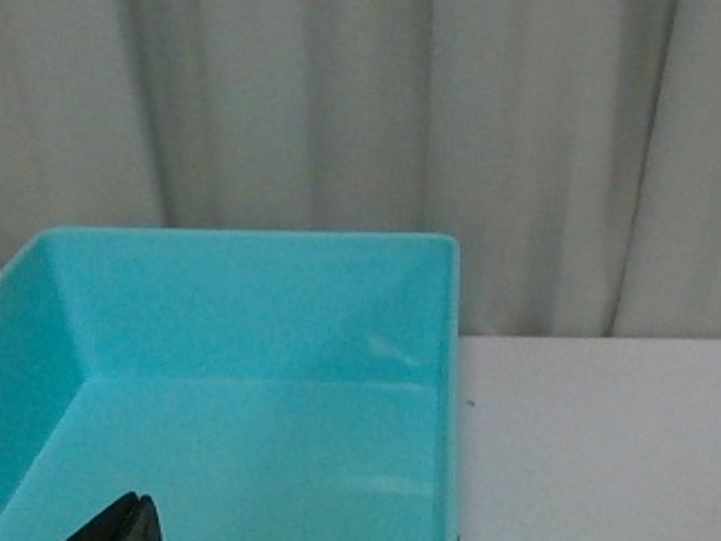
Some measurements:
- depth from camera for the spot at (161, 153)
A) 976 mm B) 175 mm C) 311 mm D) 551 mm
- D
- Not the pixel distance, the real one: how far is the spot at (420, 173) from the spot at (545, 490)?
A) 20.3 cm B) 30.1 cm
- A
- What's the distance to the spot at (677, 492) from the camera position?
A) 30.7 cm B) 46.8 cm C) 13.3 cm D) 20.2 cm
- B
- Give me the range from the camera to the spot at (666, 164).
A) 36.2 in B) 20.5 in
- B
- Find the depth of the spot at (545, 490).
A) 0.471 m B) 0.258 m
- A
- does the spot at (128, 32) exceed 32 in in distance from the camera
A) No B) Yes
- A
